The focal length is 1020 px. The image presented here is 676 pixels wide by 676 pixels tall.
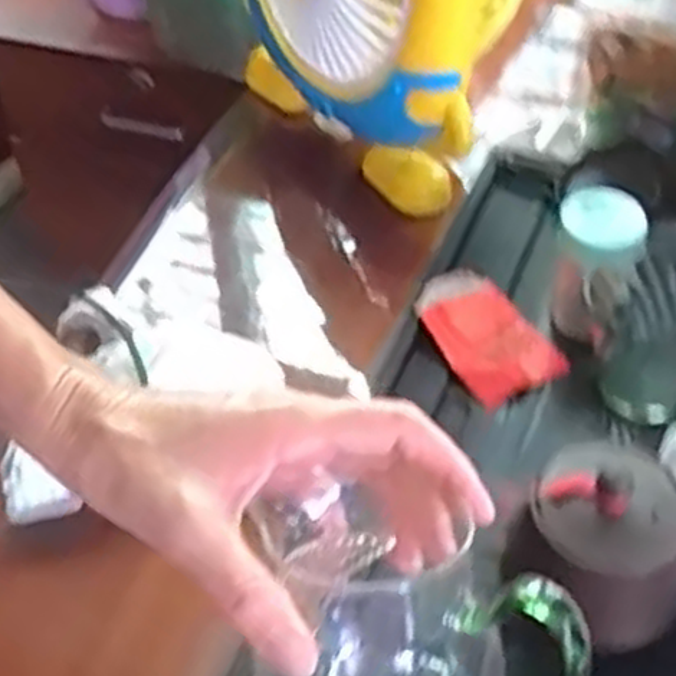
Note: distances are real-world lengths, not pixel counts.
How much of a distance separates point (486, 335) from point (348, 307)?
0.23m

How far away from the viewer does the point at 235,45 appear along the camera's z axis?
92.3 centimetres

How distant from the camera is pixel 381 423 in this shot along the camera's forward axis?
0.34 m

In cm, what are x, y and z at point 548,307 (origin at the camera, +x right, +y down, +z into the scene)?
(13.4, -2.0, 66.2)

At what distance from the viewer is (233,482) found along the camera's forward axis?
0.33 m

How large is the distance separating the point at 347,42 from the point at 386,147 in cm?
7.6

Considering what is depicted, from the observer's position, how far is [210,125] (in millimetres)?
981

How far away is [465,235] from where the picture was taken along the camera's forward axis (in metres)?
0.75

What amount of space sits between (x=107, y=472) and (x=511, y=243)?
45.4cm

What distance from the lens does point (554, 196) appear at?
2.415 ft

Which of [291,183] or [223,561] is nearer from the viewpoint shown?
[223,561]

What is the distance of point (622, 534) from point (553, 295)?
224 millimetres

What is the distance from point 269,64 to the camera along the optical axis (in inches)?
31.15

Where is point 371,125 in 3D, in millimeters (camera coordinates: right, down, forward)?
(22, -144, 696)

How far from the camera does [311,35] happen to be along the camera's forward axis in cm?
70.2

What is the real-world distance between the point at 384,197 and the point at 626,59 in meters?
0.19

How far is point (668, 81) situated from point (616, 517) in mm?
354

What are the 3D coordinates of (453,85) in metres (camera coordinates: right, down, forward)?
(0.070, -0.154, 0.632)

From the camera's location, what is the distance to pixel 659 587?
47.0 centimetres
